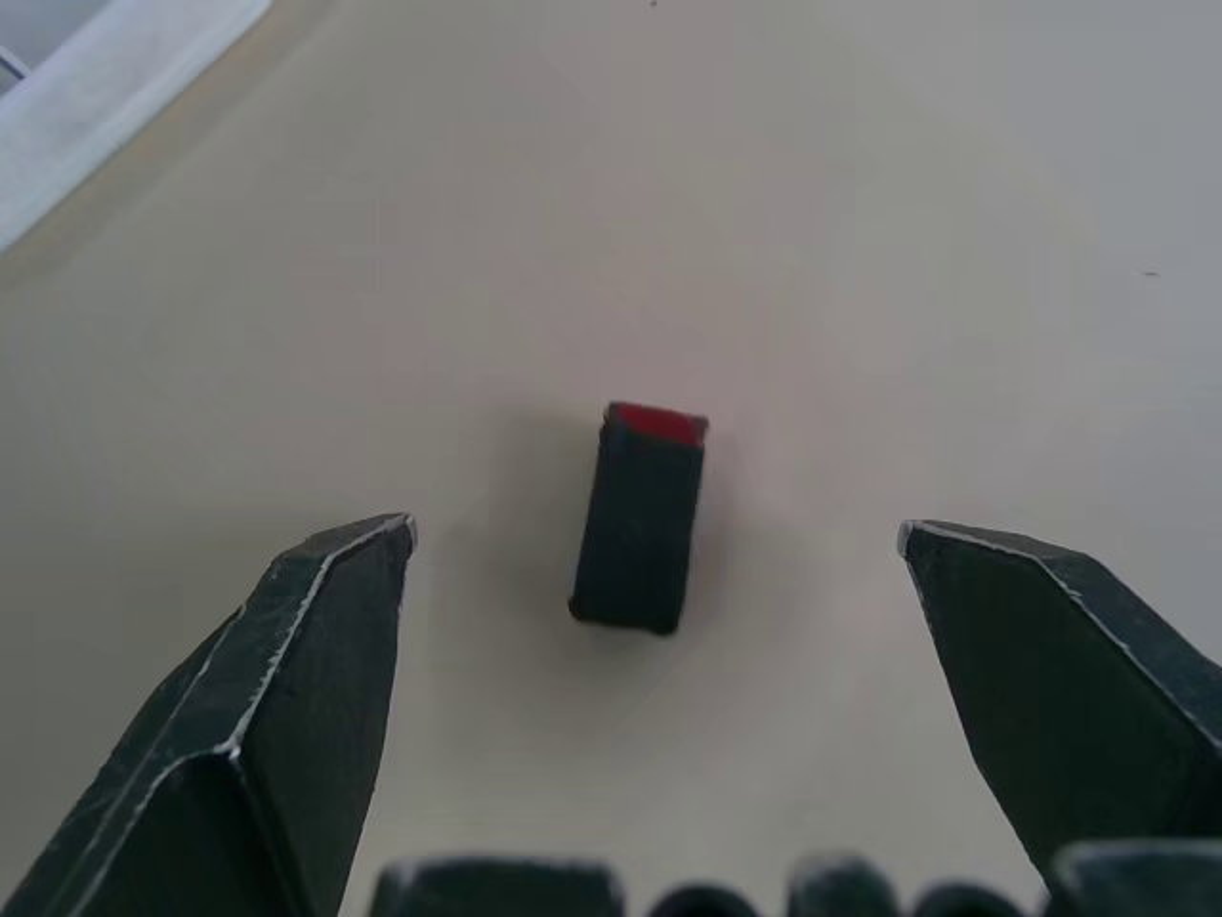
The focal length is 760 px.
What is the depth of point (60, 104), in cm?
11.8
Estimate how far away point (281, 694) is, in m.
0.06
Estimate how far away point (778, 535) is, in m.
0.12
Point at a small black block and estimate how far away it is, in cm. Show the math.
Pixel: (640, 512)
Opposite edges: (622, 626), (661, 408)
Span in pixels = sqrt((661 - 622)**2 + (626 - 408)**2) = 221 px
Physical span ~ 3.2 cm
Depth = focal length * physical span / span in pixels = 760 * 3.2 / 221 = 11.0 cm
